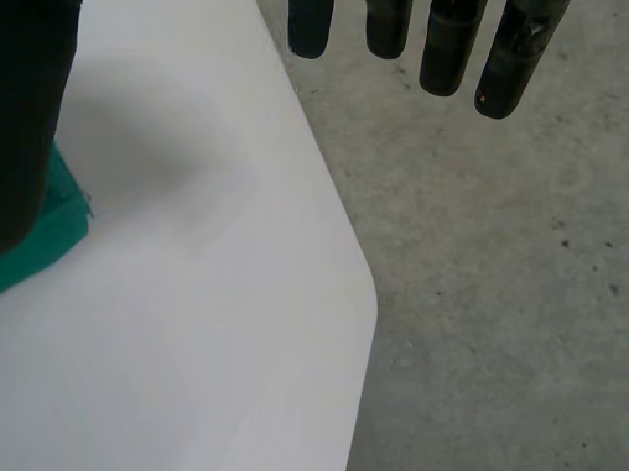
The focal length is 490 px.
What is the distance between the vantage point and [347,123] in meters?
0.518

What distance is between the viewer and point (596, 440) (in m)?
0.611

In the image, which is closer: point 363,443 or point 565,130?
point 565,130

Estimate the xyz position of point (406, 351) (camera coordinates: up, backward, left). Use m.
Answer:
(-0.147, -0.625, -0.116)

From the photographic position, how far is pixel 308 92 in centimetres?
51.3

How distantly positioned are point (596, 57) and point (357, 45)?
0.708ft

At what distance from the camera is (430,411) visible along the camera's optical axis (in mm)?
656

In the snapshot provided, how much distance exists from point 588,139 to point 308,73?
0.280 m

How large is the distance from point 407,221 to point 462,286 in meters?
0.100

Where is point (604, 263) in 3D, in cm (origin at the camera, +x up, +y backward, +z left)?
(-2.9, -51.9, -30.2)

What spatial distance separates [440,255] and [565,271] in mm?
130

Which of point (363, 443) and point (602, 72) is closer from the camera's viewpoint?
point (602, 72)

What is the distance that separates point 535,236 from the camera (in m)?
0.525

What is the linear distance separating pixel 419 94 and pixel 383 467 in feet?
1.751

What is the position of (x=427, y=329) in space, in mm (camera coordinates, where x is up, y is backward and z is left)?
(-114, -603, -137)

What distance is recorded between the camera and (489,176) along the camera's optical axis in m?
0.509

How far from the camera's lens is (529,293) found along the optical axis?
55.4 cm

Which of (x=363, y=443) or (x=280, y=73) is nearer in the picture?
(x=280, y=73)

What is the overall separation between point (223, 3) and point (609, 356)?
54.9cm

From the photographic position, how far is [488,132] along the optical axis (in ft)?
1.612

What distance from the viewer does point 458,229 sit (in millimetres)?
541
